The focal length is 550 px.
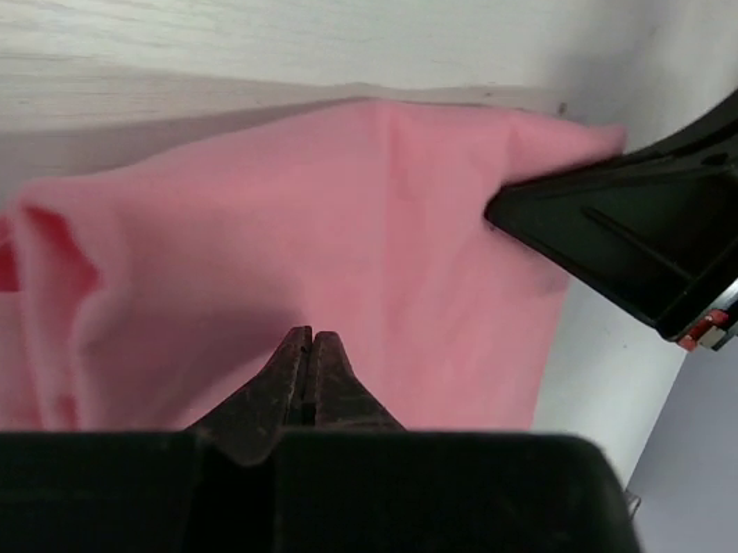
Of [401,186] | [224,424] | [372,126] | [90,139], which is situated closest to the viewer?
[224,424]

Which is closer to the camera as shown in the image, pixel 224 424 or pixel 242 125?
pixel 224 424

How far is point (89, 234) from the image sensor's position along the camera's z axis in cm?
11.5

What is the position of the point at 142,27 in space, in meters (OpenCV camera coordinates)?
(-0.051, -0.056, 0.119)

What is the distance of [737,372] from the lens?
0.617m

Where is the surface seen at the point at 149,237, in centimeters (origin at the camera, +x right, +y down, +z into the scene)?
(-5.2, -0.9, 12.6)

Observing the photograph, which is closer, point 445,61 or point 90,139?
point 90,139

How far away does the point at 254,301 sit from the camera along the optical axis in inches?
6.19

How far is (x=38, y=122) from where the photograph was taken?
0.112 meters

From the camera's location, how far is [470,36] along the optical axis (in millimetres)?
190

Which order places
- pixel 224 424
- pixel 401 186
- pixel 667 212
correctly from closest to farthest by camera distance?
pixel 224 424 < pixel 401 186 < pixel 667 212

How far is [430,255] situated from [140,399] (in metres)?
0.118

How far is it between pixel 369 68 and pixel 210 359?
99mm

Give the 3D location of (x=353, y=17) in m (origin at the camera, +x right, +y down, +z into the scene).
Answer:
(-0.005, -0.074, 0.155)

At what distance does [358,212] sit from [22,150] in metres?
0.096

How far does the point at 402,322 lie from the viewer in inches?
8.49

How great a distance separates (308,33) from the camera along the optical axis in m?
0.148

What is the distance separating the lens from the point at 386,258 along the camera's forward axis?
0.196m

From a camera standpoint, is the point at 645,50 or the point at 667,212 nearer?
the point at 667,212

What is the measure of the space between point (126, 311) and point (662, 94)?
11.96 inches

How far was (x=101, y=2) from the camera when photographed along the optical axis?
112mm

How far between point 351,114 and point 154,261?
73 mm

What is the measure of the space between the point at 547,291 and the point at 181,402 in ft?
0.624
